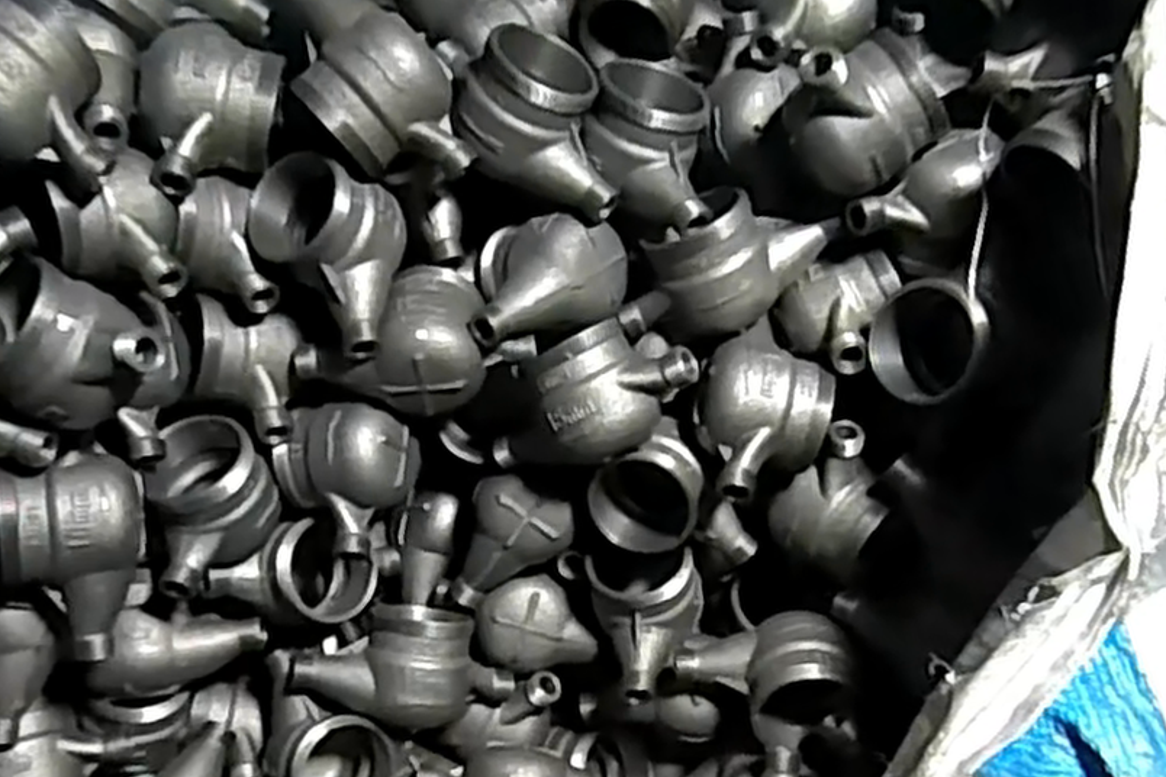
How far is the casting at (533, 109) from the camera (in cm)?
70.7
